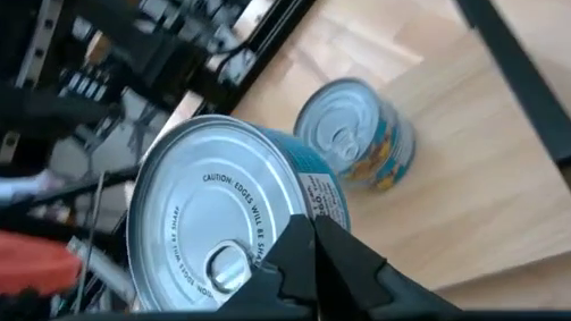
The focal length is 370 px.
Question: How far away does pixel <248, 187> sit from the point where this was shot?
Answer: 5.0 inches.

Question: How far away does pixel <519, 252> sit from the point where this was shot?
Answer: 9.4 inches.

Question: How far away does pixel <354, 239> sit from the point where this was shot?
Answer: 3.4 inches.

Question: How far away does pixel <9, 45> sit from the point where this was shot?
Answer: 9.0 inches.

